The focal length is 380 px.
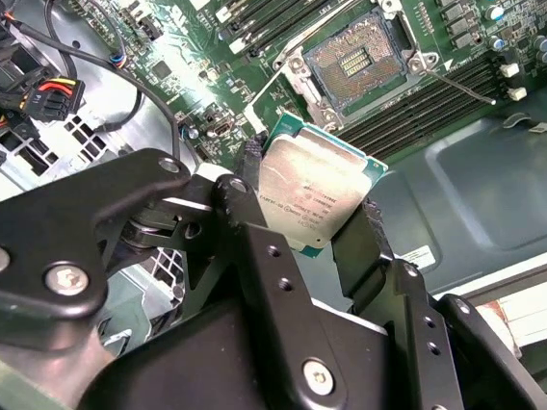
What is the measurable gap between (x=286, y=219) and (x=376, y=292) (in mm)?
49

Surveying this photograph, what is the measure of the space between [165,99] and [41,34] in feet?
0.286

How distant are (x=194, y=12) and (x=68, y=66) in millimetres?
94

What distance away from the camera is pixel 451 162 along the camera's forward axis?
0.285m

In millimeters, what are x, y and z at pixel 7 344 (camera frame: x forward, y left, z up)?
(58, 41, -21)

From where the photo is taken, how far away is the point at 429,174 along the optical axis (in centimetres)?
28.5

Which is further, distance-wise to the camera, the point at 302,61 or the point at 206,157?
the point at 206,157

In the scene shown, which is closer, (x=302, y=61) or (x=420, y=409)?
(x=420, y=409)

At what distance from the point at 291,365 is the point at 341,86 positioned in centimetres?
25.1

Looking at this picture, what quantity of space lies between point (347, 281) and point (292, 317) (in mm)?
71

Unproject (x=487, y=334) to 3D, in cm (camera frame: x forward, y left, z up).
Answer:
(10.4, -6.0, -3.6)

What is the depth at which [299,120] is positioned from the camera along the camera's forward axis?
0.468 ft

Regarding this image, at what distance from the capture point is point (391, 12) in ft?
0.825

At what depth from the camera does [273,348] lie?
6.5 cm

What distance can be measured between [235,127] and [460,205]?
17.5cm

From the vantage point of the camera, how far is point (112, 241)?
9.0cm

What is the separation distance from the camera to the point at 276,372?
62mm

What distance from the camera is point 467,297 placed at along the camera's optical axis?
7.68 inches

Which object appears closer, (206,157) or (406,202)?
(406,202)

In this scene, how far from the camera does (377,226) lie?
0.466 ft

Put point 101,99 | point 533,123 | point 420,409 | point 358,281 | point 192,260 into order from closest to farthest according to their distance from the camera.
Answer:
point 420,409, point 192,260, point 358,281, point 533,123, point 101,99

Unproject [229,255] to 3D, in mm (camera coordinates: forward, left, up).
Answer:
(93, 11, -12)

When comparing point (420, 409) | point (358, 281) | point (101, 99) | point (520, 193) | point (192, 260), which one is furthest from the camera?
point (101, 99)
